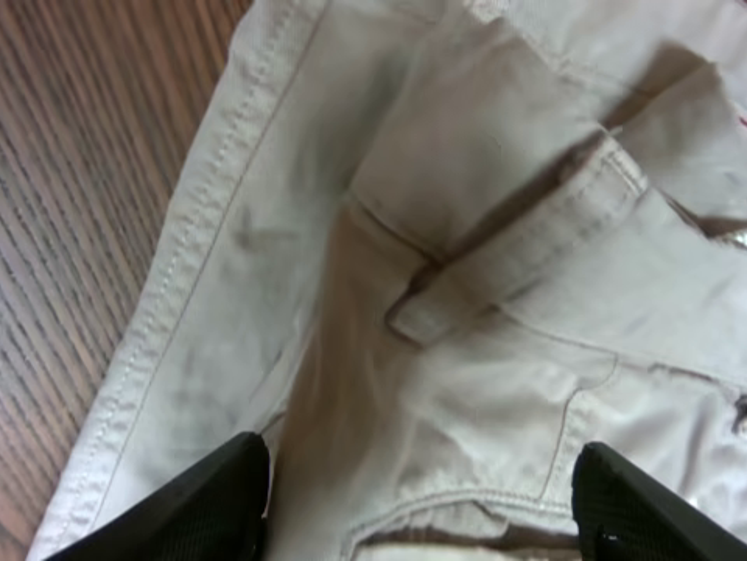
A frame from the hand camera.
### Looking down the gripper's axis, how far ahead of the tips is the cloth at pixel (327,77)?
0.061 meters

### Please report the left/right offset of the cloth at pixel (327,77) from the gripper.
0.023 meters left

